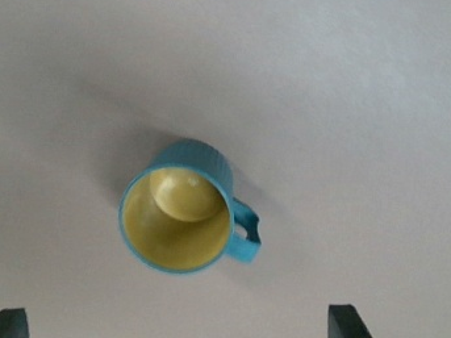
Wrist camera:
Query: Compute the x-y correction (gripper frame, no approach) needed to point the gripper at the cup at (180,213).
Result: Left by 1.3 centimetres, down by 4.2 centimetres.
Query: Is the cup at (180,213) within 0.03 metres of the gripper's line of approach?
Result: No.
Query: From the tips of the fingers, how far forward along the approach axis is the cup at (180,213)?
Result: 26.6 centimetres.
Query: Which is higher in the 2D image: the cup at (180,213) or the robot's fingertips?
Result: The cup at (180,213).
